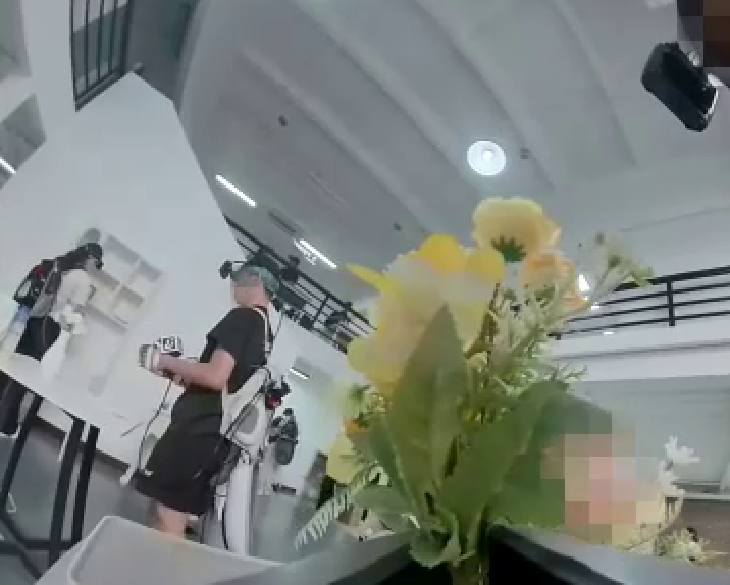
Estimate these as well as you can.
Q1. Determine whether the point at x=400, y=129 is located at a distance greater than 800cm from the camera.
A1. No

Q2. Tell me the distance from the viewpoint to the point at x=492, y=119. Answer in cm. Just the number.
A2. 429.5

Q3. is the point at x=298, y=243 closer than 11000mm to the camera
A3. Yes

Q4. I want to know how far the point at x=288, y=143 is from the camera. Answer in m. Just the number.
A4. 6.347

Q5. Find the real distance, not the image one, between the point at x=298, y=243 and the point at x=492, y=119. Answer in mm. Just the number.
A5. 5407

